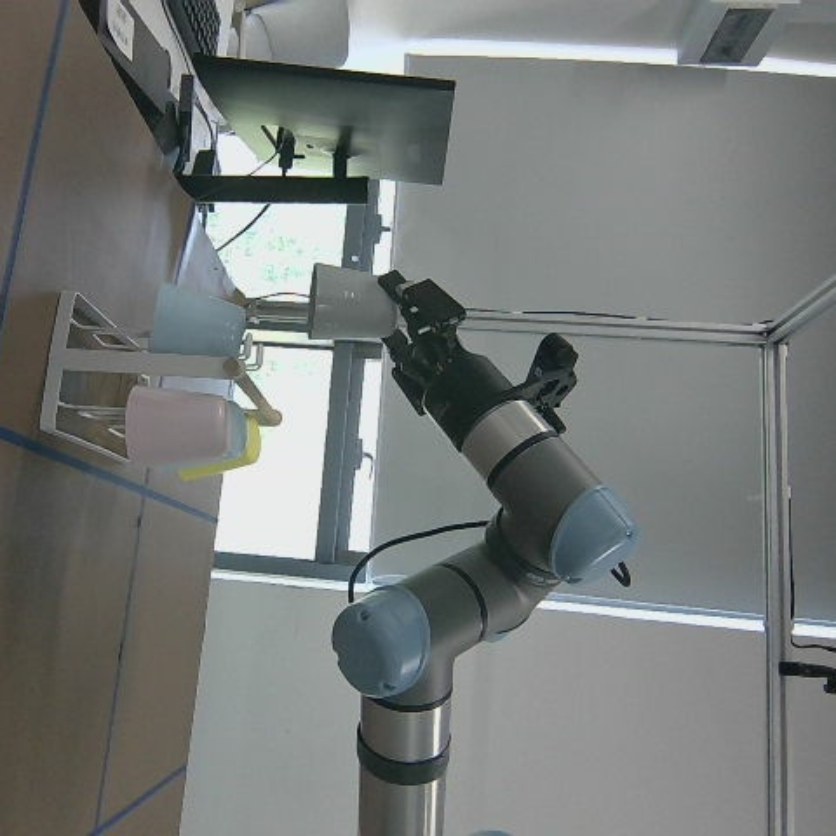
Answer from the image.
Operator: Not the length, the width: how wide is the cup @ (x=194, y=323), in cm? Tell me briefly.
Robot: The real-world width of the cup @ (x=194, y=323) is close to 5.6cm.
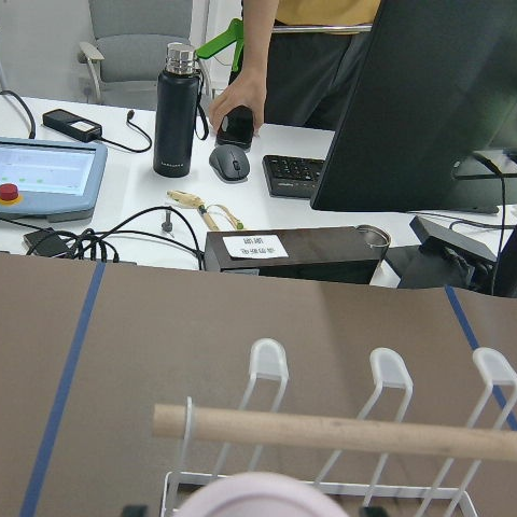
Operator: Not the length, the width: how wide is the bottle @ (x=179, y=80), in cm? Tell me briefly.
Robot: The real-world width of the bottle @ (x=179, y=80) is close to 6.7cm.
